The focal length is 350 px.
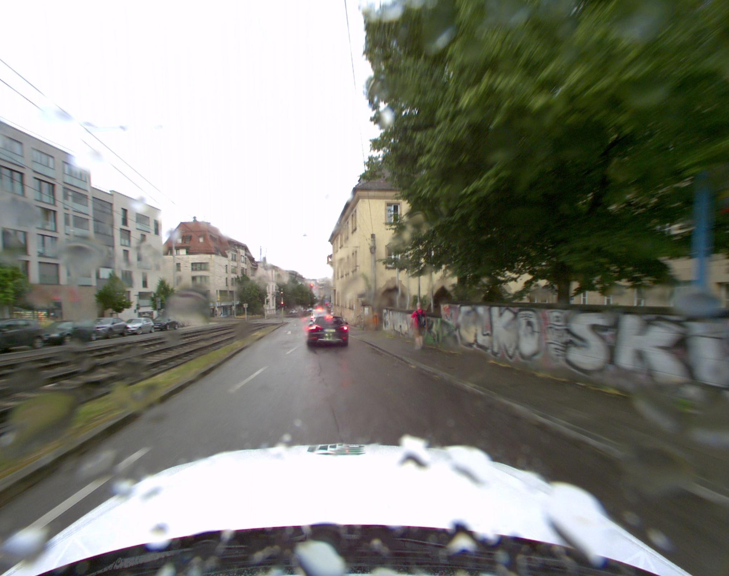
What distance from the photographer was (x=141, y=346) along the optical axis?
17.6 metres

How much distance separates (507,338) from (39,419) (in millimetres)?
9753

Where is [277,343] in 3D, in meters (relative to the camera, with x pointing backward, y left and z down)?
(-18.32, 4.80, 2.95)

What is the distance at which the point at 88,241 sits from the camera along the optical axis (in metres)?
40.1

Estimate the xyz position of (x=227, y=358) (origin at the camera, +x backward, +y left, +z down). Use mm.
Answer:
(-10908, 4529, 2284)

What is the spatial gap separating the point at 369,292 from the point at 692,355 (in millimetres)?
26492

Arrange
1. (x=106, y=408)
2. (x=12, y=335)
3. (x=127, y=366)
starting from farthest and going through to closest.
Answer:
(x=12, y=335)
(x=127, y=366)
(x=106, y=408)

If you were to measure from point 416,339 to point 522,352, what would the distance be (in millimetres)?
5333

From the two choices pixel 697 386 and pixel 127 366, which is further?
pixel 127 366

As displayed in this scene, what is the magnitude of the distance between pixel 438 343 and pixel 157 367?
9785mm

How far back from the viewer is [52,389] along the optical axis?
708cm

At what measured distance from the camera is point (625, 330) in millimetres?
6107

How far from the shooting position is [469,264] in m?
10.6

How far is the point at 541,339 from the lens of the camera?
26.5 ft

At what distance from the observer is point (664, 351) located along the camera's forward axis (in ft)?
18.1

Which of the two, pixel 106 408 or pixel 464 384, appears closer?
pixel 106 408

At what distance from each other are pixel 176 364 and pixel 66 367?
339 cm

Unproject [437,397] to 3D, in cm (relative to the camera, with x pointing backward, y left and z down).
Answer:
(-666, -134, 207)

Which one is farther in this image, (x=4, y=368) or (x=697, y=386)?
(x=4, y=368)

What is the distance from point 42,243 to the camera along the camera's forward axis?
112ft

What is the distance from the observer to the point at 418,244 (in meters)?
13.8

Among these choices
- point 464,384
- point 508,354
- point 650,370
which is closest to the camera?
point 650,370

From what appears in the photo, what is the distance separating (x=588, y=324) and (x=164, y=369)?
10.3 meters
